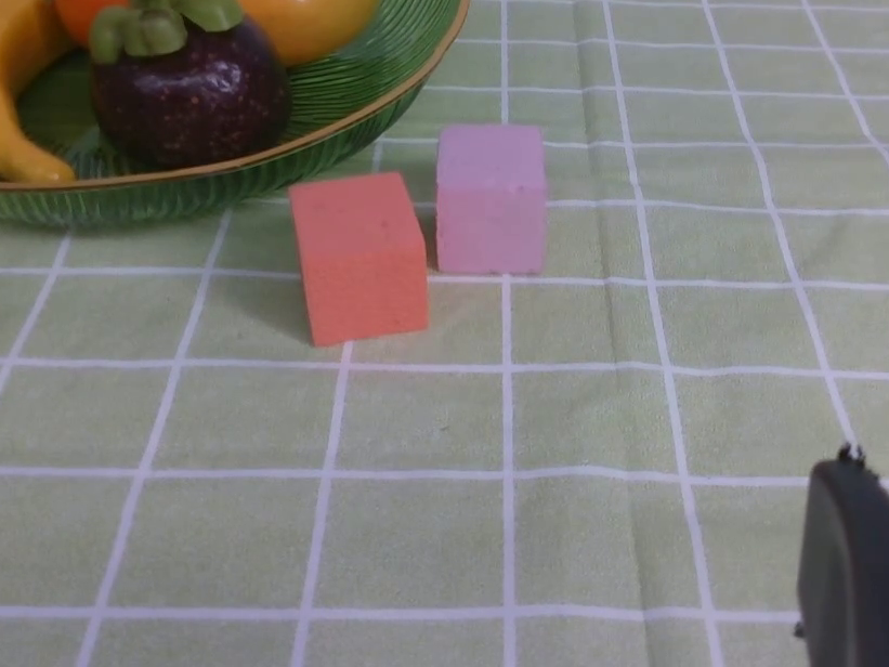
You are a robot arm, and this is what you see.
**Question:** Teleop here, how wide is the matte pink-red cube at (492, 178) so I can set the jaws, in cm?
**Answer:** 3.3 centimetres

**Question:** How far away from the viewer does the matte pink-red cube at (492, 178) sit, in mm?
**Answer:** 298 millimetres

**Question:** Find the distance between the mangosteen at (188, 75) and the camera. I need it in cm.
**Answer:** 31.1 centimetres

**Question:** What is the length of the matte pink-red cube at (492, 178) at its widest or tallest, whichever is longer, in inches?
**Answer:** 1.9 inches

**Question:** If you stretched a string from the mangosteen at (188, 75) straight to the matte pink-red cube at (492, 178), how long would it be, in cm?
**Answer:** 10.2 centimetres

